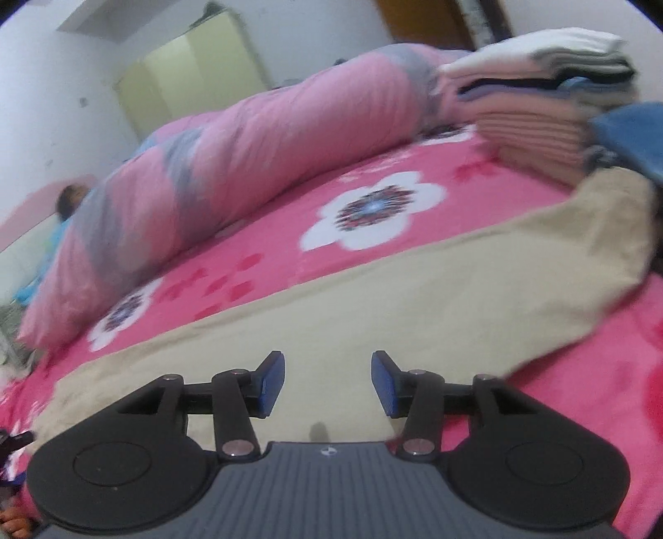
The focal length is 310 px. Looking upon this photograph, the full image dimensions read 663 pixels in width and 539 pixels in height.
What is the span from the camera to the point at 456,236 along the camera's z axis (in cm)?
33.6

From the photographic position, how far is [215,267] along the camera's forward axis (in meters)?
0.59

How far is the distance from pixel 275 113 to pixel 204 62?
1771mm

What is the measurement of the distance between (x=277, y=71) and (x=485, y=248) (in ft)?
8.15

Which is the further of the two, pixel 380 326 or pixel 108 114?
pixel 108 114

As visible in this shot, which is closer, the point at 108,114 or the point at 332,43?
the point at 108,114

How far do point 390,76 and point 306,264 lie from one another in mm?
541

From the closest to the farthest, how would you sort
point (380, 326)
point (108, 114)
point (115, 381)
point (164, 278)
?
point (380, 326) → point (115, 381) → point (164, 278) → point (108, 114)

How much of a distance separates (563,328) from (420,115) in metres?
0.69

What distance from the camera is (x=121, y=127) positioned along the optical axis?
172.4cm

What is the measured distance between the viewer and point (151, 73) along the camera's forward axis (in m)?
1.59

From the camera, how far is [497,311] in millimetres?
219

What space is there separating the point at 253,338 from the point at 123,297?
62.2cm

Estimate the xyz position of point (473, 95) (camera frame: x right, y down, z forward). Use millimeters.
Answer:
(254, -333, 425)

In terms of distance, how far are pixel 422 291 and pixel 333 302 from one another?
9.5cm

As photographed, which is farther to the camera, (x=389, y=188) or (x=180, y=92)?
(x=180, y=92)

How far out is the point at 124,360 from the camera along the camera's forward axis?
0.39 m

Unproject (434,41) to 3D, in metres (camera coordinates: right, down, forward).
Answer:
(0.815, -1.862, 1.721)

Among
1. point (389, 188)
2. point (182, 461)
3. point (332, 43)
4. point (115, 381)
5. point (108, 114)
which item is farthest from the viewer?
point (332, 43)

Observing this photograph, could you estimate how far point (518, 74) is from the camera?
26.9cm

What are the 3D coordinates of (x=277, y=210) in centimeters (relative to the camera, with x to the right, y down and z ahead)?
(-11.6, -17.3, 69.3)

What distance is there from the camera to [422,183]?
1.659 ft

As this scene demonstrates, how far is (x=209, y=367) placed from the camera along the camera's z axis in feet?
1.03
